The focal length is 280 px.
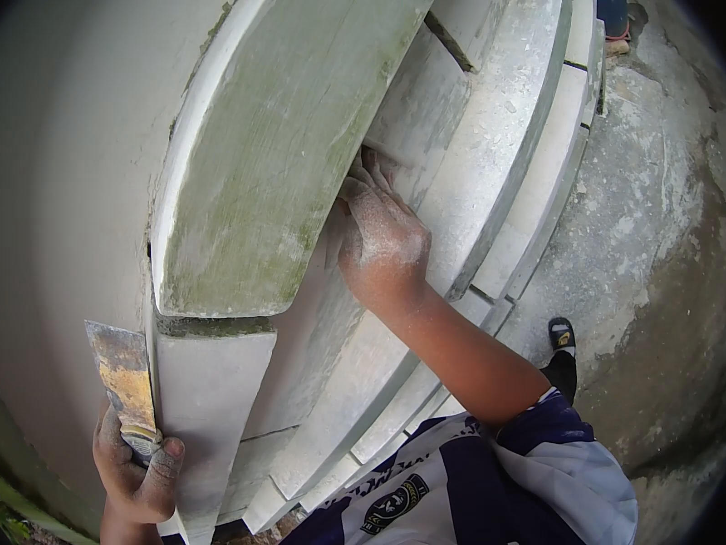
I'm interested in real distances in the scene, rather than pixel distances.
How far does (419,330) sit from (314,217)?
158 millimetres

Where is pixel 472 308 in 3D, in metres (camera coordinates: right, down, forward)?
(0.229, 0.074, 0.550)

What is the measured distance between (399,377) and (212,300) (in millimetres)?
313

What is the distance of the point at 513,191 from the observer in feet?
0.99

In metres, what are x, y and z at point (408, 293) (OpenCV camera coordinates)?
(0.038, 0.017, 0.233)

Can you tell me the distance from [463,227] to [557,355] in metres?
0.96

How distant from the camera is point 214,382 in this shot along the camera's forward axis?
0.483 feet

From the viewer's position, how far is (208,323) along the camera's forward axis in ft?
0.46

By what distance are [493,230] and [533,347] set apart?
1.03m

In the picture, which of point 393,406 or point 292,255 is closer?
point 292,255

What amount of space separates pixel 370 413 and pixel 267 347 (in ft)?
0.96

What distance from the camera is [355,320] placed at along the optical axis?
0.37 meters

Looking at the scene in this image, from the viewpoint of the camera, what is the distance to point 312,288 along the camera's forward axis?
0.28m

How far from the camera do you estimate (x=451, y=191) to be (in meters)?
0.31

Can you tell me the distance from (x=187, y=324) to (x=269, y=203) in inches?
3.17

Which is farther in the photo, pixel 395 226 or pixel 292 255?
pixel 395 226

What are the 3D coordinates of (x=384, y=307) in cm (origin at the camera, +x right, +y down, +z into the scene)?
(1.8, 3.0, 24.0)

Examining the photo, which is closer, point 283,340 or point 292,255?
point 292,255

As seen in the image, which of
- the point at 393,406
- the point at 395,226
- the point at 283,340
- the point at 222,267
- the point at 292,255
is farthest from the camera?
the point at 393,406

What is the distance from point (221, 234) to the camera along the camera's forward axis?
0.10 m

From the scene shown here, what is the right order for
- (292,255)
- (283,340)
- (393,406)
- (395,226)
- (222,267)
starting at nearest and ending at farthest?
1. (222,267)
2. (292,255)
3. (395,226)
4. (283,340)
5. (393,406)

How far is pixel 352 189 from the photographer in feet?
0.67

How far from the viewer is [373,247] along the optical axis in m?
0.21
